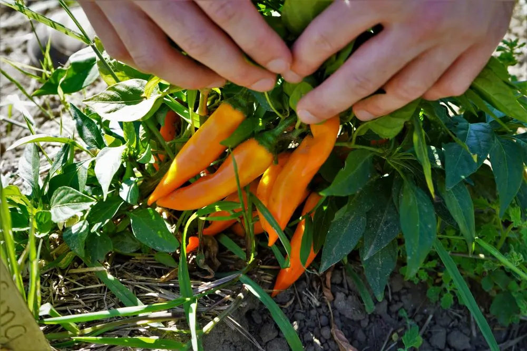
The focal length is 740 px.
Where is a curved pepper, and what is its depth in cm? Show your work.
Location: (225, 173)
Opposite edges: (172, 208), (293, 121)
Apparent size = √((293 - 172)² + (208 - 121)²) = 149 px
Physical size ≈ 10.1 cm
Depth = focal length × physical size / apparent size = 740 × 10.1 / 149 = 50.2 cm
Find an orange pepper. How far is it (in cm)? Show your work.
Location: (295, 251)
Opposite edges: (275, 296), (315, 192)
Apparent size = √((315 - 275)² + (296 - 192)²) = 111 px
Physical size ≈ 7.9 cm
Depth = focal length × physical size / apparent size = 740 × 7.9 / 111 = 52.7 cm
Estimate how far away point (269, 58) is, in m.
0.397
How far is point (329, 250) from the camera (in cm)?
49.0
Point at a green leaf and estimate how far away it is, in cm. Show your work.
Location: (417, 226)
Opposite edges: (412, 183), (415, 274)
Apparent size = √((415 - 412)² + (274 - 183)²) = 91 px
Physical size ≈ 5.6 cm
Depth = focal length × physical size / apparent size = 740 × 5.6 / 91 = 45.5 cm
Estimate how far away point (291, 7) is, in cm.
41.7
